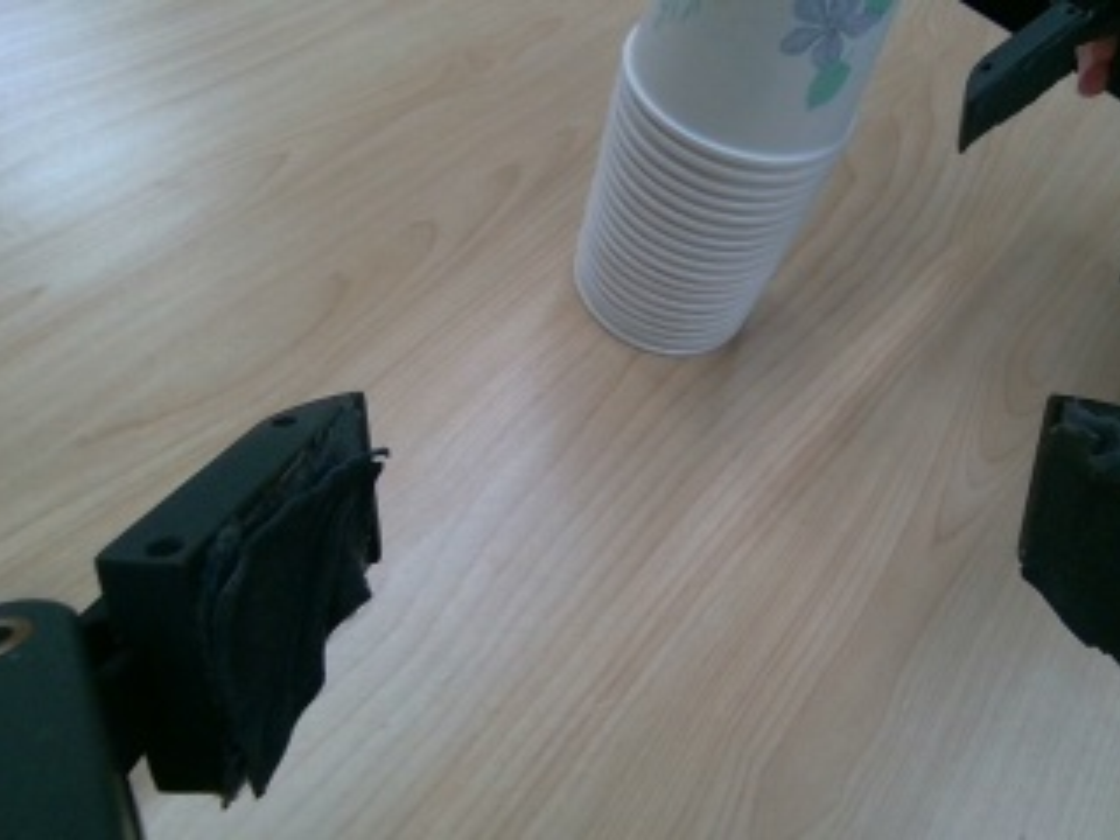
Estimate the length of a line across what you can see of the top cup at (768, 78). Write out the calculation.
Real span ≈ 6.2 cm
Edge pixels: (635, 78), (866, 78)
Span in pixels = 866 − 635 = 231 px
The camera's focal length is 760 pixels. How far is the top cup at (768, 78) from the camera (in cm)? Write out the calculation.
Depth = focal length × real span / span in pixels = 760 × 6.2 / 231 = 20.4 cm
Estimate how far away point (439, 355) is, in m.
0.266
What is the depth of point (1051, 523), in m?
0.084
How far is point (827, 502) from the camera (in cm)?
26.8
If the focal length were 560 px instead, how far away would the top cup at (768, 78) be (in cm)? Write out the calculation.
Depth = focal length × real span / span in pixels = 560 × 6.2 / 231 = 15.0 cm
